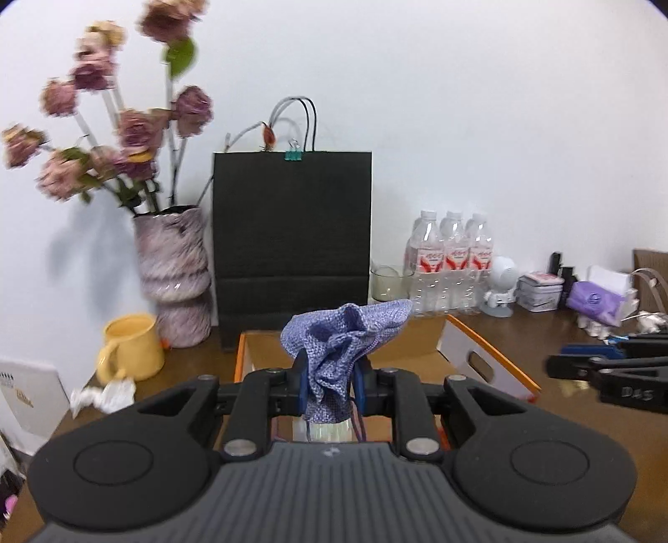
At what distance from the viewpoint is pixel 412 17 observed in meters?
0.48

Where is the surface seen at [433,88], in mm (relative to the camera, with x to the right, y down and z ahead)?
(212, -405, 546)

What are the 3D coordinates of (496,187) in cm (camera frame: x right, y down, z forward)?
(38.2, -21.6, 63.5)

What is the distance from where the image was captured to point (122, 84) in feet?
1.43

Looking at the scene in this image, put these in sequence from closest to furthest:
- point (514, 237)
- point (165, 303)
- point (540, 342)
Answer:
point (165, 303), point (540, 342), point (514, 237)

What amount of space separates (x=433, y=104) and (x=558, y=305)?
1.973 feet

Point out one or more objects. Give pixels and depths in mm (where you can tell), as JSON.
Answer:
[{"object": "purple-blue cloth pouch", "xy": [340, 341], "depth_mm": 122}, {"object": "yellow mug", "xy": [132, 347], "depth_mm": 396}, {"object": "orange cardboard box", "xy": [489, 359], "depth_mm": 386}, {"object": "clear packet", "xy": [324, 432]}, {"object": "black paper bag", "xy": [292, 251], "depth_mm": 497}, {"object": "glass", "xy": [390, 284]}]

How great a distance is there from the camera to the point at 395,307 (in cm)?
13.3

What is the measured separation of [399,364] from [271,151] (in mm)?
408

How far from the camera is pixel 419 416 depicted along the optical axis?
7.4cm

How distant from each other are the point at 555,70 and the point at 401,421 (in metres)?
0.99

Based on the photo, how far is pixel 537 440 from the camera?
5.2 cm

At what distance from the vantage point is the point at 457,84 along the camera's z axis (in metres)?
0.55

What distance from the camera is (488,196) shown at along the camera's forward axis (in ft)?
2.10

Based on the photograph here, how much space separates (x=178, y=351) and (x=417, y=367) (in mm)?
416

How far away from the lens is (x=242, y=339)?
16.27 inches

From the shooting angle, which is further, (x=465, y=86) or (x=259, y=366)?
(x=465, y=86)
